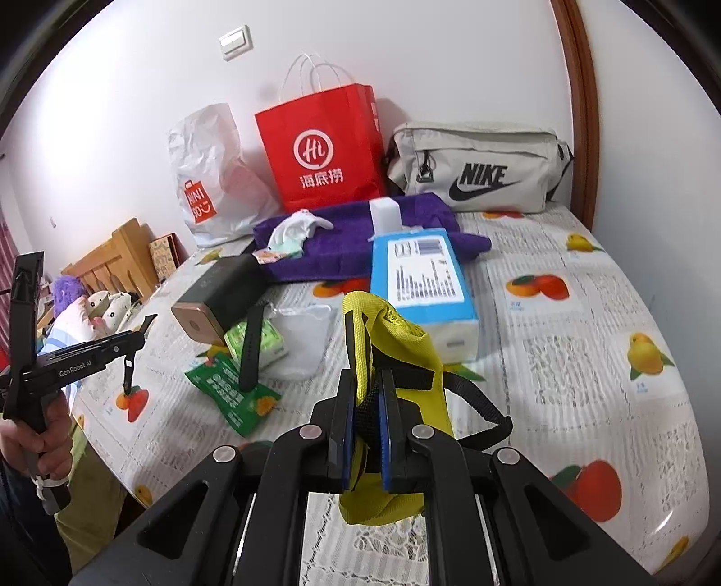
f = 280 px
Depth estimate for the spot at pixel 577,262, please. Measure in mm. 312mm
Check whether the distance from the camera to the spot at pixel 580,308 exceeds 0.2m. Yes
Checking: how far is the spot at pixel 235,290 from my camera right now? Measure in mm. 329mm
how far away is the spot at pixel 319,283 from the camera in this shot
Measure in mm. 379mm
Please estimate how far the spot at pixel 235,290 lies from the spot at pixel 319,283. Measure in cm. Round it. 12cm
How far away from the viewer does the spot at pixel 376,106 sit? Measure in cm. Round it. 50cm
